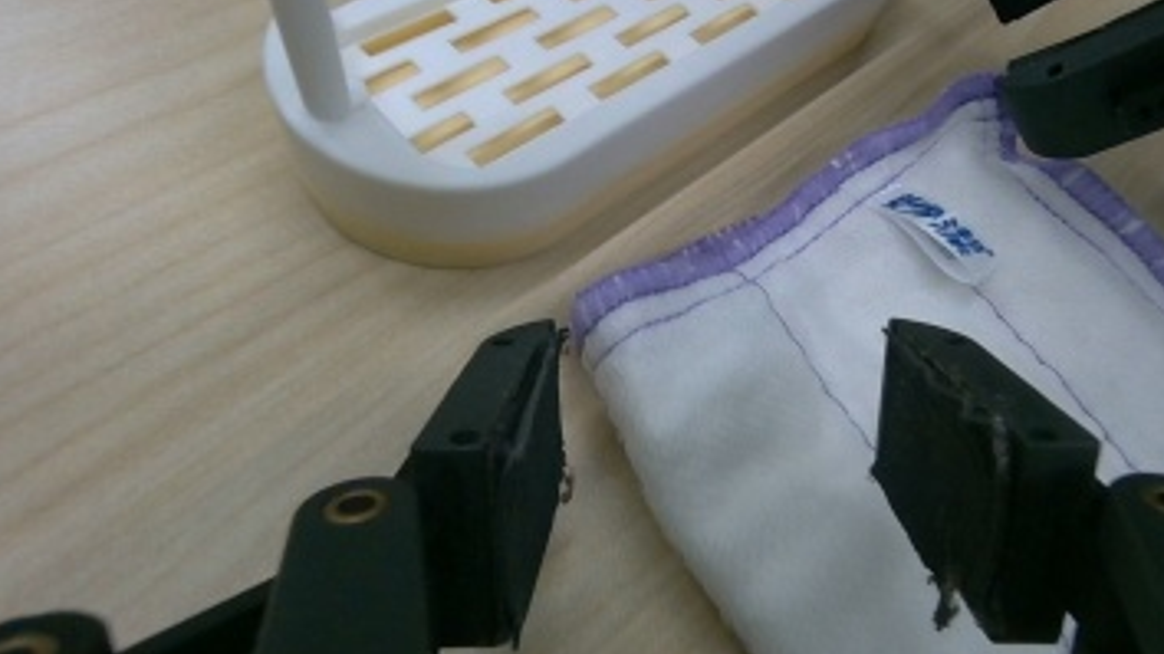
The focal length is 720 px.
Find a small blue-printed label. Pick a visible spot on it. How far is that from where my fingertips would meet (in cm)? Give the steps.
Where the fingertips would meet: pixel (728, 369), depth ≈ 11.4 cm
Small blue-printed label: pixel (951, 241), depth ≈ 14.5 cm
Ahead = object depth − fingertip depth = 14.5 − 11.4 = 3.1 cm
Right of the fingertips ≈ 4.8 cm
Down from the fingertips ≈ -2.4 cm
Total distance = √(ahead² + right² + down²) = √(3.1² + 4.8² + (-2.4)²) = 6.2 cm
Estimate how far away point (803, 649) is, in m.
0.112
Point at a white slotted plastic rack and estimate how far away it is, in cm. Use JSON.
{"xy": [485, 90], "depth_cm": 14.6}
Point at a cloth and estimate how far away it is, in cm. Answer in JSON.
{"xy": [728, 333], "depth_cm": 12.9}
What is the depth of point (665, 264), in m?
0.135
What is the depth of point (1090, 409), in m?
0.144
